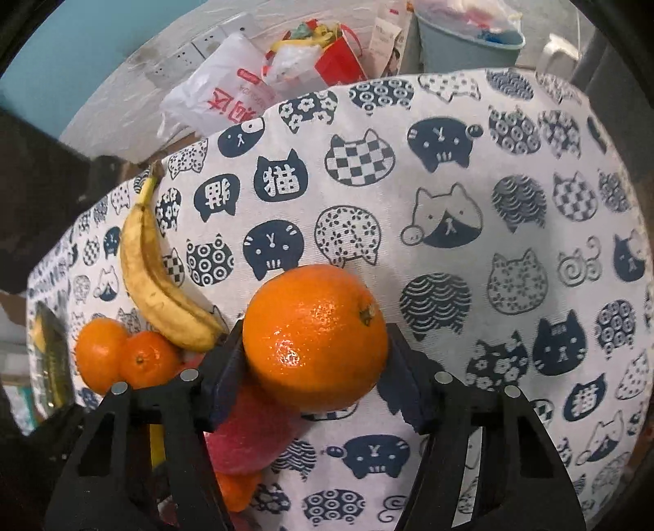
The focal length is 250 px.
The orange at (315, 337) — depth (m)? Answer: 0.084m
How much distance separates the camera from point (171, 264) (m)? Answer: 0.172m
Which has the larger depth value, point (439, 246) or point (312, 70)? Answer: point (312, 70)
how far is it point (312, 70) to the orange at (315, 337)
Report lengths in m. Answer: 0.439m
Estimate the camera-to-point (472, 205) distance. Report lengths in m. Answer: 0.120m
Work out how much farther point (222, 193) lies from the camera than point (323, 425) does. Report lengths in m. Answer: 0.033m
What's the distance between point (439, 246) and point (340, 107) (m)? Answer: 0.102m
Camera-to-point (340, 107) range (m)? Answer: 0.134m
